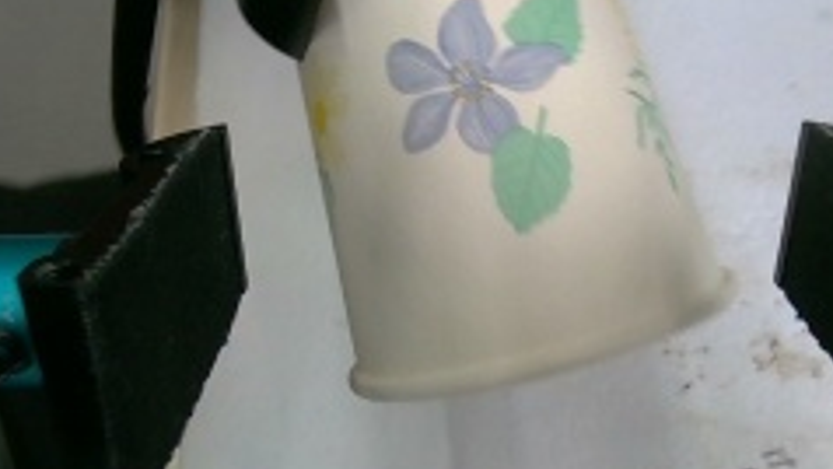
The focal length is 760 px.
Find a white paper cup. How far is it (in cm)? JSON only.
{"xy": [526, 257], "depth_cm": 10.6}
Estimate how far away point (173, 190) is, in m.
0.089
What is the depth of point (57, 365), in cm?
7.0
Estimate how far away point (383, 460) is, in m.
0.205
